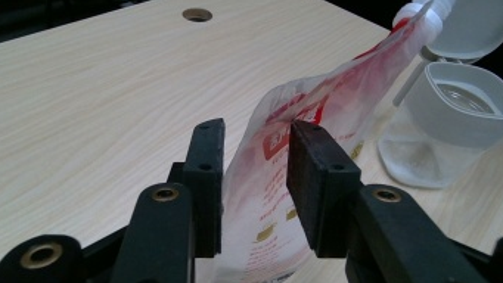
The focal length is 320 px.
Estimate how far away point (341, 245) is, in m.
0.086
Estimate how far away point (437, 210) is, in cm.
31.3
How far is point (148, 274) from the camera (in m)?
0.053
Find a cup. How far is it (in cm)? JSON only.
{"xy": [460, 109], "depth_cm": 25.7}
